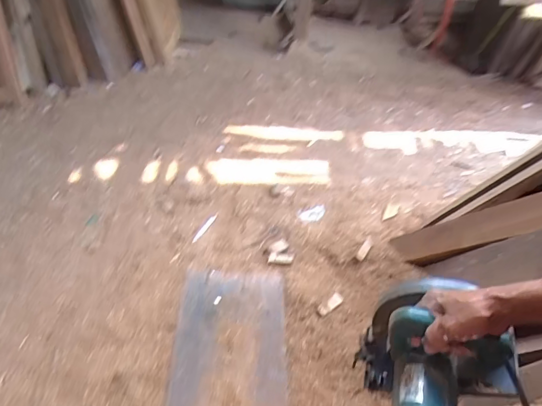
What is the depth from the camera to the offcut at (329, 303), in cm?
147.4
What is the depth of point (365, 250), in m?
1.719
